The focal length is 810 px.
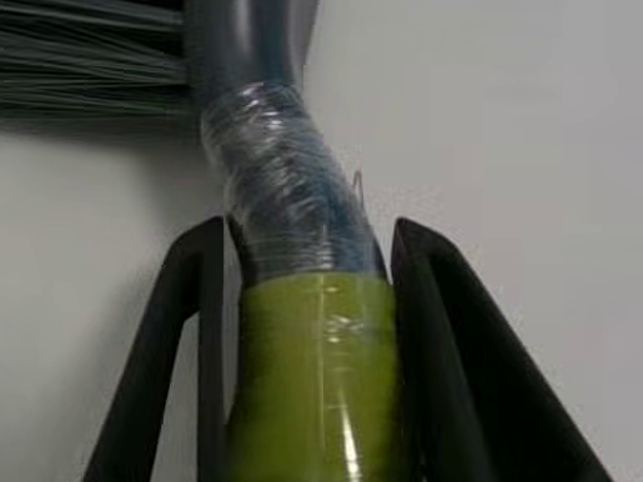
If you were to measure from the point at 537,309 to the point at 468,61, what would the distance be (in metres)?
0.046

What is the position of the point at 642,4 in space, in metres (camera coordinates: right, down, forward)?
(0.056, -0.042, 0.149)

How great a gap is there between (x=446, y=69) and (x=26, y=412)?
0.297 ft

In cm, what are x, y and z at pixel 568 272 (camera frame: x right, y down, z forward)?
(3.8, 0.5, 13.0)

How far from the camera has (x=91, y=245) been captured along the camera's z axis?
5.13 inches

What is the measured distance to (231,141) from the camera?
10.8cm

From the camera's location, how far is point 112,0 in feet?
0.412

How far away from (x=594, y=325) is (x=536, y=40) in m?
0.052

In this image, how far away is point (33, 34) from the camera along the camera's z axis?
12.6 cm

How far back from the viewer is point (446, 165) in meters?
0.137

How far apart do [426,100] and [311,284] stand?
0.056 metres

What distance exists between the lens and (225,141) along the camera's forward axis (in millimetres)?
109

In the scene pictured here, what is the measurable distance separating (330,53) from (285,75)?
1.42 inches

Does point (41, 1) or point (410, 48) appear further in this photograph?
point (410, 48)

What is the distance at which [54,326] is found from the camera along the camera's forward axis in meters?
0.124

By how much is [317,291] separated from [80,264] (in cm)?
5.0

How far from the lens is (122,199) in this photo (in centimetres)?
13.4

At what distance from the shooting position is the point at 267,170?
10.5 centimetres

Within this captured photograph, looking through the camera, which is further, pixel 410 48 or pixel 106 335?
pixel 410 48

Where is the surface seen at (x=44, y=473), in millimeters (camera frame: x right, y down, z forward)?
(-41, 35, 115)
